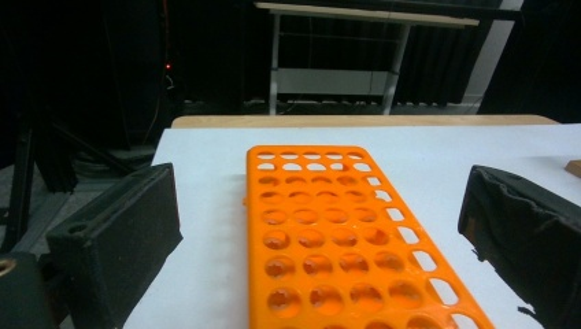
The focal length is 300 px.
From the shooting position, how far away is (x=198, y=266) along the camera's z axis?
229 millimetres

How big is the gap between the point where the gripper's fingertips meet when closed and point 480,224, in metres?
0.05

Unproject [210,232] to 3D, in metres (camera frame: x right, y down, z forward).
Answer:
(-0.070, 0.059, 0.261)

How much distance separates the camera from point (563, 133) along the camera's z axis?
537 mm

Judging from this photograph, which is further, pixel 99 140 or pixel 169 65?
pixel 169 65

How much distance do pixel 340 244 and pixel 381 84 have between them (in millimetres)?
1901

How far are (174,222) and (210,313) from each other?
140 millimetres

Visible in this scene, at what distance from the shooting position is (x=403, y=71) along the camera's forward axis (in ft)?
7.56

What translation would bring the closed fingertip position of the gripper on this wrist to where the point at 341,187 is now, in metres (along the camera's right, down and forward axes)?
(0.034, 0.011, 0.140)

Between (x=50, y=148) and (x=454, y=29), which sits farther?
(x=454, y=29)

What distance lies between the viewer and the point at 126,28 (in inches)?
46.75

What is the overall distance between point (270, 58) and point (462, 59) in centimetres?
163.2

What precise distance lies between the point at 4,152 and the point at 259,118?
1.24 m

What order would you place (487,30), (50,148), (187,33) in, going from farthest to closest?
(487,30), (187,33), (50,148)

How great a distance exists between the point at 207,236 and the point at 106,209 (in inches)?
7.92

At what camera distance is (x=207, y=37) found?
1674mm

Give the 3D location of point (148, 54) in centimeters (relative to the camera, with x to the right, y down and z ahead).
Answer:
(-60.6, -47.4, 126.2)

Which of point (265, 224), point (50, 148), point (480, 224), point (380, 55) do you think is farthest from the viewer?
point (380, 55)

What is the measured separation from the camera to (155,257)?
7.8 centimetres

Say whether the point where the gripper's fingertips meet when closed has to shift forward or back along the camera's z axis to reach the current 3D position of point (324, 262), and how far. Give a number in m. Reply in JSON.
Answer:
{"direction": "forward", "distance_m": 0.069}

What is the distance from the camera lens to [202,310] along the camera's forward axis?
200 mm

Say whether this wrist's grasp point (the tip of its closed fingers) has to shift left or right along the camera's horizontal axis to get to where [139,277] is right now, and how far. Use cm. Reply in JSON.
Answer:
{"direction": "left", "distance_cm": 4.6}

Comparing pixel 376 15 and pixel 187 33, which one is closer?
pixel 376 15

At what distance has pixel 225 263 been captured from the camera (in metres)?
0.23

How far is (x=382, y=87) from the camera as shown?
1.93 m

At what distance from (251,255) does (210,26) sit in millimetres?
1710

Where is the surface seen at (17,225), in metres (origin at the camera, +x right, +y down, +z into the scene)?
(-0.904, 0.199, 0.977)
